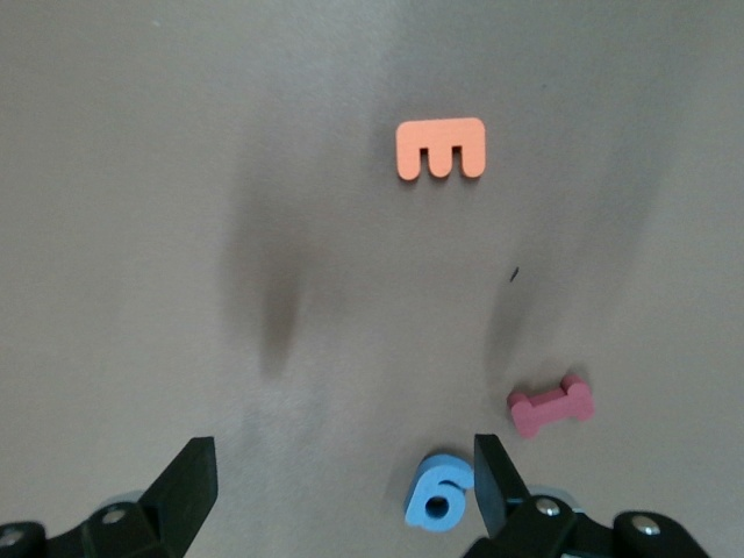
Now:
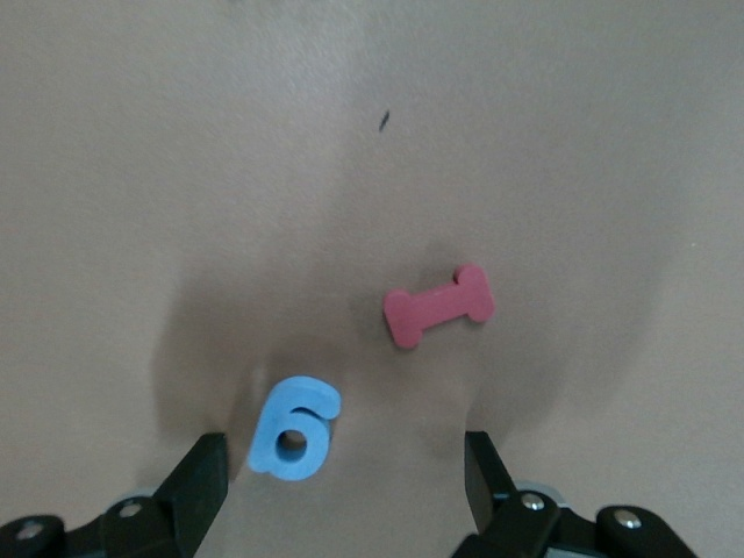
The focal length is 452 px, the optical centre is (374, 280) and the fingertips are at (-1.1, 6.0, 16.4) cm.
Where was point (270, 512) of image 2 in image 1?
[415, 552]
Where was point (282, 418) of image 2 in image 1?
[432, 488]
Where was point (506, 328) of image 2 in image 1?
[598, 423]
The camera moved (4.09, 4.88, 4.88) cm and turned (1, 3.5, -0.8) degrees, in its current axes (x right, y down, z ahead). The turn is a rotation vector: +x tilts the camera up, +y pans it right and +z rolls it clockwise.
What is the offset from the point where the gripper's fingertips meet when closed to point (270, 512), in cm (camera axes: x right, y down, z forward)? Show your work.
Same point in image 1: (415, 552)
Lens distortion: small
Corrected for the turn = (415, 552) rotated by (-1, -3.5, 0.8) degrees = (384, 562)
Parallax in x = 384 − 270 = 114 px
Pixels from centre = 384 − 374 = 10 px
Depth = (focal length × move right − pixels from centre × move ahead) ÷ parallax = (452 × 4.09 − 10 × 4.88) ÷ 114 = (1848.68 − 48.8) ÷ 114 = 1799.88 ÷ 114 = 15.8 cm
Right of the camera = (x − centre x) × depth ÷ focal length = (270 − 374) × 15.8 ÷ 452 = -3.6 cm
Down from the camera = (y − centre y) × depth ÷ focal length = (512 − 280) × 15.8 ÷ 452 = 8.1 cm
Offset = (right, down, depth) − fingertips = (-3.6, 8.1, 15.8) − (-1.1, 6.0, 16.4) = (-2.5, 2.1, -0.6) cm
Would the fingertips close on that exact spot? no
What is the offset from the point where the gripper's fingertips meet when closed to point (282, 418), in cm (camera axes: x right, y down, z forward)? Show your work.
Same point in image 1: (432, 488)
Lens distortion: small
Corrected for the turn = (432, 488) rotated by (-1, -3.5, 0.8) degrees = (402, 497)
Parallax in x = 402 − 282 = 120 px
Pixels from centre = 402 − 374 = 28 px
Depth = (focal length × move right − pixels from centre × move ahead) ÷ parallax = (452 × 4.09 − 28 × 4.88) ÷ 120 = (1848.68 − 136.64) ÷ 120 = 1712.04 ÷ 120 = 14.3 cm
Right of the camera = (x − centre x) × depth ÷ focal length = (282 − 374) × 14.3 ÷ 452 = -2.9 cm
Down from the camera = (y − centre y) × depth ÷ focal length = (418 − 280) × 14.3 ÷ 452 = 4.4 cm
Offset = (right, down, depth) − fingertips = (-2.9, 4.4, 14.3) − (-1.1, 6.0, 16.4) = (-1.8, -1.6, -2.1) cm
Would the fingertips close on that exact spot? no
